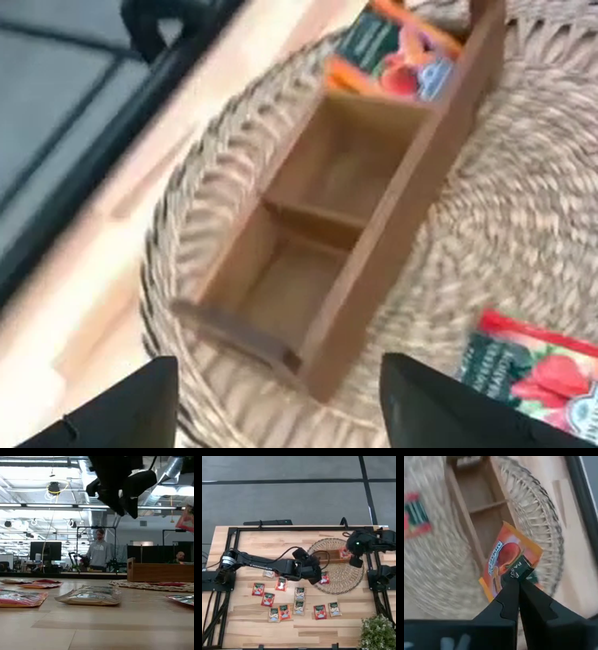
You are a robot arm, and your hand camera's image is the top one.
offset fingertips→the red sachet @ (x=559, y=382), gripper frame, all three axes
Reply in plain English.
Go 136 mm to the right, 62 mm down and 107 mm forward.
